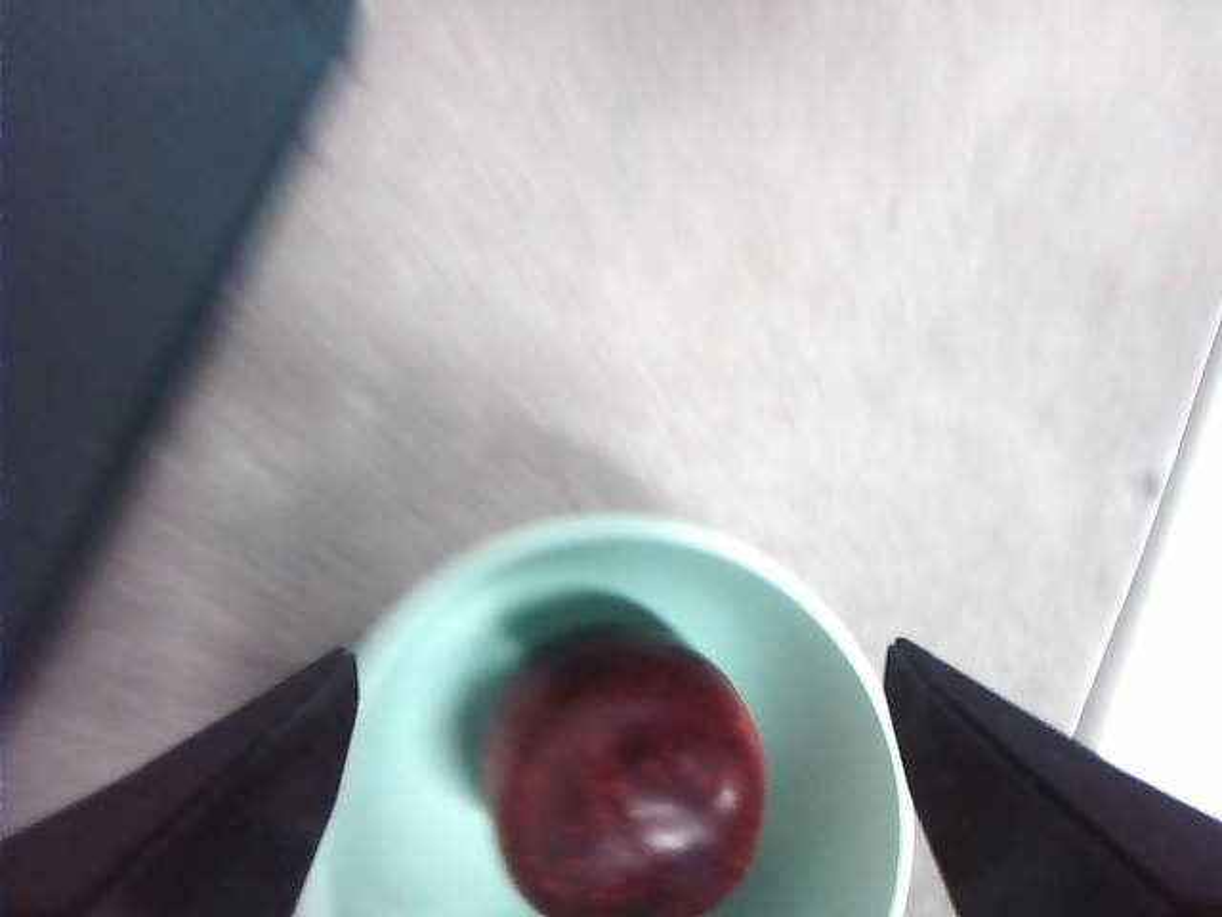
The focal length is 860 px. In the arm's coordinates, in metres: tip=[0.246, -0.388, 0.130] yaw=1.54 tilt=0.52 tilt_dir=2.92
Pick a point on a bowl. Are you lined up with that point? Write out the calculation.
Bowl: pixel (821, 669)
Where the gripper would land: (597, 642)
Offset right in the image ≈ 0.048 m
Offset up in the image ≈ -0.007 m
Image right, in the arm's axes = (cos(yaw), sin(yaw)) = (cos(1.54), sin(1.54)) = (0.031, 1.000)
Image up, in the arm's axes = (-sin(yaw), cos(yaw)) = (-1.000, 0.031)
Move = offset right × image right + offset up × image up = 0.048 × (0.031, 1.000) + (-0.007) × (-1.000, 0.031) = (0.008, 0.048) m
Goal = tip + move = (0.246, -0.388) + (0.008, 0.048) = (0.254, -0.340) m
Distance to move = √(0.008² + 0.048²) = 0.049 m
Lined up (within 0.02 m)? 0.049 ≥ 0.02, so no
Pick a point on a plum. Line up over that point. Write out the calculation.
Plum: pixel (621, 774)
Where the gripper would land: (597, 642)
Offset right in the image ≈ 0.004 m
Offset up in the image ≈ -0.025 m
Image right, in the arm's axes = (cos(yaw), sin(yaw)) = (cos(1.54), sin(1.54)) = (0.031, 1.000)
Image up, in the arm's axes = (-sin(yaw), cos(yaw)) = (-1.000, 0.031)
Move = offset right × image right + offset up × image up = 0.004 × (0.031, 1.000) + (-0.025) × (-1.000, 0.031) = (0.025, 0.003) m
Goal = tip + move = (0.246, -0.388) + (0.025, 0.003) = (0.271, -0.385) m
Distance to move = √(0.025² + 0.003²) = 0.025 m
Lined up before the move (within 0.02 m)? 0.025 ≥ 0.02, so no
